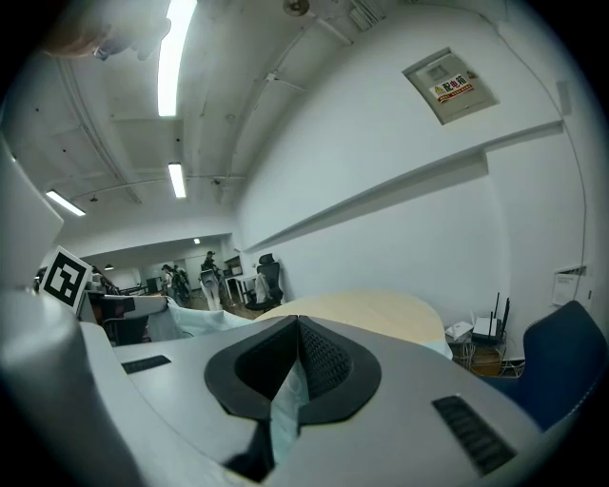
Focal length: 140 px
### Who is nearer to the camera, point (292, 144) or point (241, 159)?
point (292, 144)

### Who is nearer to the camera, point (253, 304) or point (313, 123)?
point (313, 123)

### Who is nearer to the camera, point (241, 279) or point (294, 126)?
point (294, 126)

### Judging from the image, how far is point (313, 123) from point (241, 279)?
11.0 feet

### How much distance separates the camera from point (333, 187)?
4.2 feet

